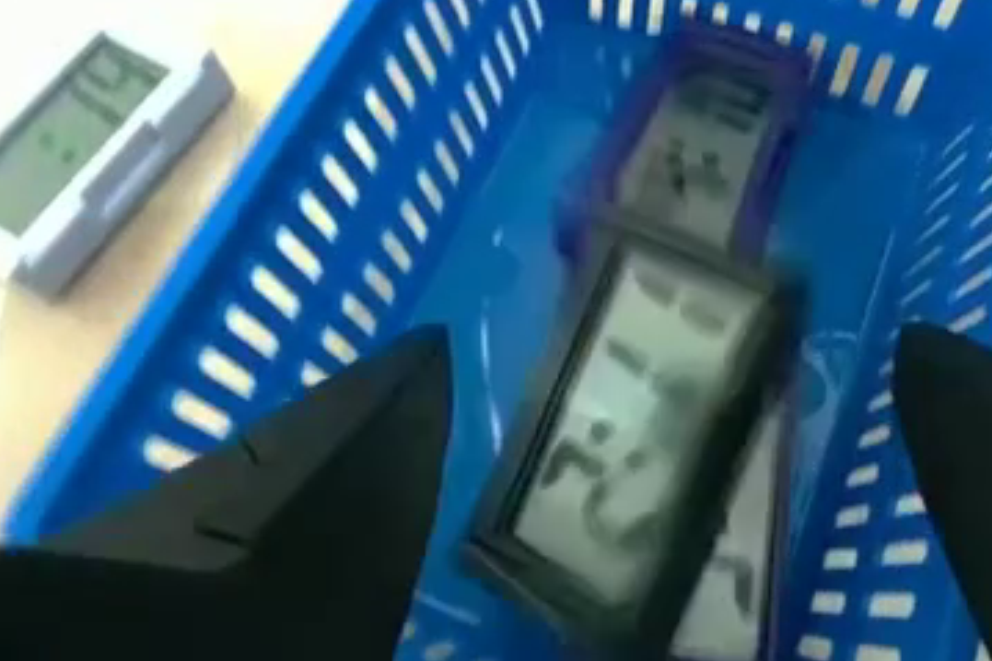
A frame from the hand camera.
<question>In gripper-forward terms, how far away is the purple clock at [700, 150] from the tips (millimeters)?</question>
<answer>That'd be 75 millimeters.</answer>
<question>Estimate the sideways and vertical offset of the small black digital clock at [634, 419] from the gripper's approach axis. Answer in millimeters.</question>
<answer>Move 5 millimeters left and 26 millimeters down.</answer>
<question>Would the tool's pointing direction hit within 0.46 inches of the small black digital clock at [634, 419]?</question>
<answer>no</answer>
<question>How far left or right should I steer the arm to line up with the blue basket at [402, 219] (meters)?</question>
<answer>It's 0.048 meters left.</answer>
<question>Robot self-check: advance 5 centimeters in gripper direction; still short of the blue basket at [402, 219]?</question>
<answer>yes</answer>
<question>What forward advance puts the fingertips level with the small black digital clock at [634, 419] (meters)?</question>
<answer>0.026 meters ahead.</answer>
